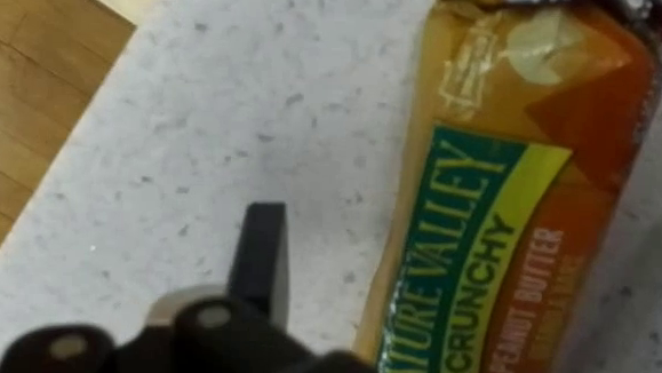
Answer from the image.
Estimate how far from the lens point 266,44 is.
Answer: Estimated at 16.7 cm.
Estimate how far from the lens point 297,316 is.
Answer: Estimated at 19.6 cm.
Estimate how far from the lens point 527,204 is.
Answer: Estimated at 15.0 cm.
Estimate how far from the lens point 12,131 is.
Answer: Estimated at 114.4 cm.
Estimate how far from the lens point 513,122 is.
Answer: Estimated at 14.4 cm.
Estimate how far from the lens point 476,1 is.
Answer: Estimated at 14.6 cm.
